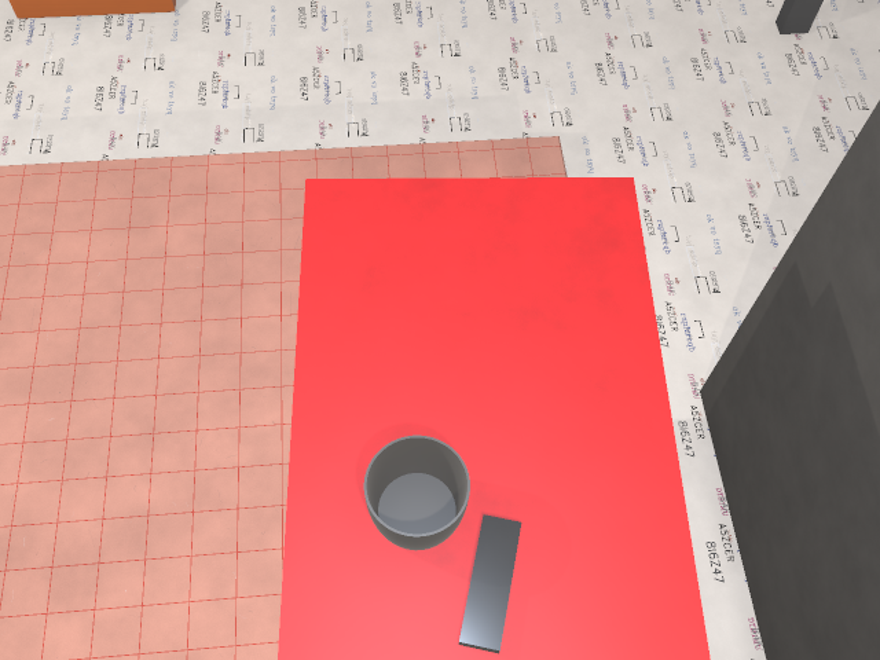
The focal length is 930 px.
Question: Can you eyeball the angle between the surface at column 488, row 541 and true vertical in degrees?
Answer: 90

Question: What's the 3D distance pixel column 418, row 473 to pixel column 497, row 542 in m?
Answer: 0.086

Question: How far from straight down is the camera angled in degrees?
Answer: 29

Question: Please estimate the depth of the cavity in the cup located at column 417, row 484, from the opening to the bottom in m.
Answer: 0.059

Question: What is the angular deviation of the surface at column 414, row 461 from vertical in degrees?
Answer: 10

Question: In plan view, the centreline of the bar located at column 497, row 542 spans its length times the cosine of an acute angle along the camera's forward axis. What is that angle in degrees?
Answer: 9

